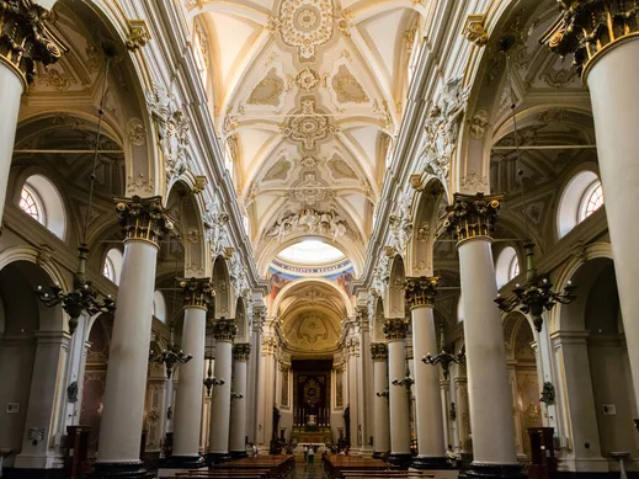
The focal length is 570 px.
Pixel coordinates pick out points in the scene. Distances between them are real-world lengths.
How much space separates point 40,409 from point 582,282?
15237 mm

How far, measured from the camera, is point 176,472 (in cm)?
1421

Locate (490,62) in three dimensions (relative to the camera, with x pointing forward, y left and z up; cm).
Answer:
(1017, -302, 313)

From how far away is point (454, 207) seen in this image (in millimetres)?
10789

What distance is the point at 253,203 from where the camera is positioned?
27.0 meters

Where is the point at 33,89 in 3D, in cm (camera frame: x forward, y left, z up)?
(1139, 579, 304)

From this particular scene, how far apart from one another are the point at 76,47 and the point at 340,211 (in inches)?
723

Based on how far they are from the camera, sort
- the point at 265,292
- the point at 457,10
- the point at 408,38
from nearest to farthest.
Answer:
the point at 457,10 < the point at 408,38 < the point at 265,292

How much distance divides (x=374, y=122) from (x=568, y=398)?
10.3 meters

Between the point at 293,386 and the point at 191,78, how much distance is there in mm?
38000

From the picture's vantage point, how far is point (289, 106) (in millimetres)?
20013

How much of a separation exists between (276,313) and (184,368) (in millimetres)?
22397

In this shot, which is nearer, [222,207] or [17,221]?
[17,221]

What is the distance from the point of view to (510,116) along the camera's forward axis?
1144 centimetres

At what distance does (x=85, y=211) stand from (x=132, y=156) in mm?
6601

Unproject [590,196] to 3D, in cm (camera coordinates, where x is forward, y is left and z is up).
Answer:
(1595, -745, 119)

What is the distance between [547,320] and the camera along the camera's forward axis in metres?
17.2

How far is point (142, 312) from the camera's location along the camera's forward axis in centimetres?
1041

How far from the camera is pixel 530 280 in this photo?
28.5 feet

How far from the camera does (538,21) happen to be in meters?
9.87

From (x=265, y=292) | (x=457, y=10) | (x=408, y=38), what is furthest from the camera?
(x=265, y=292)

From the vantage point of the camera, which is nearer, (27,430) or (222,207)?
(27,430)

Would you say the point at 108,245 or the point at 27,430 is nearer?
the point at 27,430
